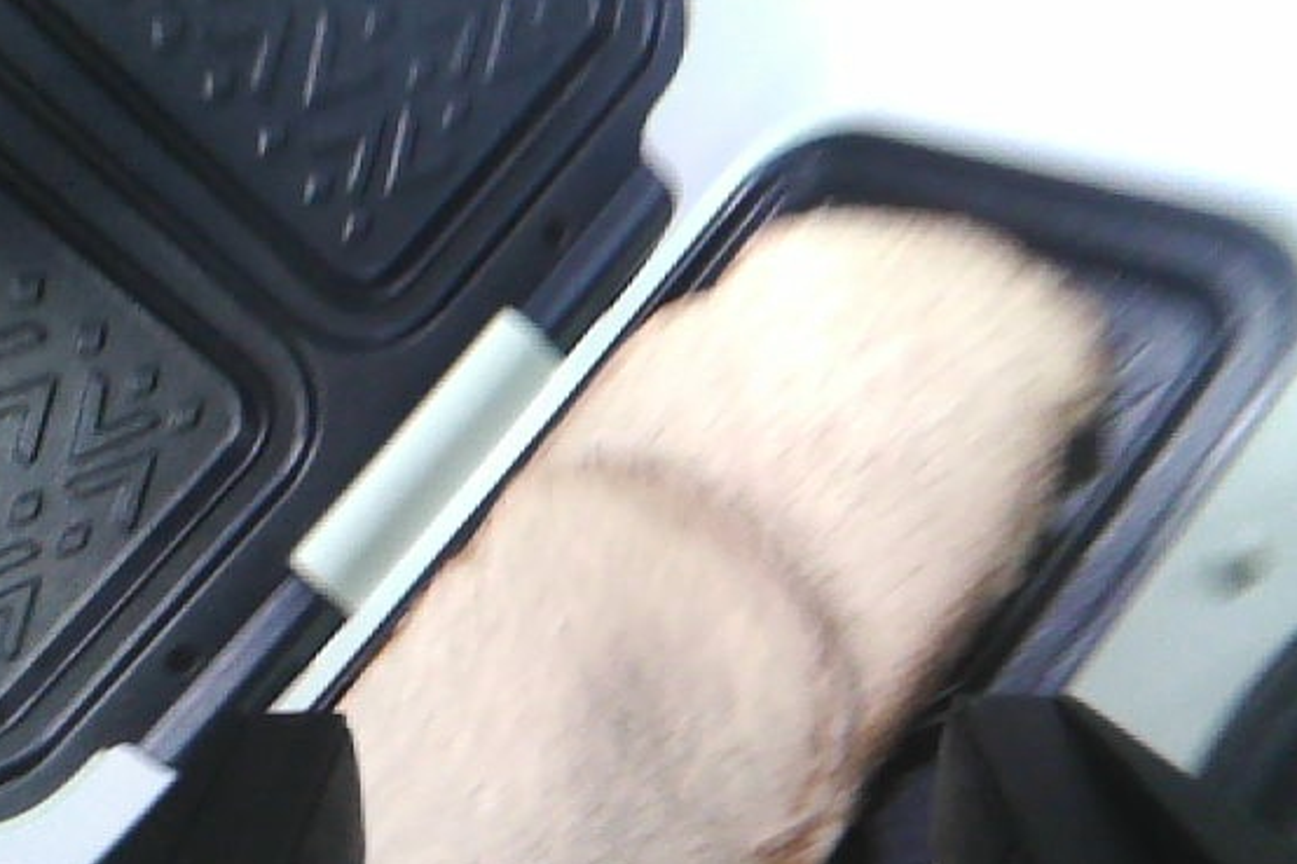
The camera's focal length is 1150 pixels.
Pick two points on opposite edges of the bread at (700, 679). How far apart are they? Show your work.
Real span ≈ 8.6 cm
Edge pixels: (472, 536), (861, 780)
Apparent span = sqrt((861 - 472)^2 + (780 - 536)^2) = 459 px
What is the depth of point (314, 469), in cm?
26.5
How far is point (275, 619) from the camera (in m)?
0.268
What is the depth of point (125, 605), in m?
0.251
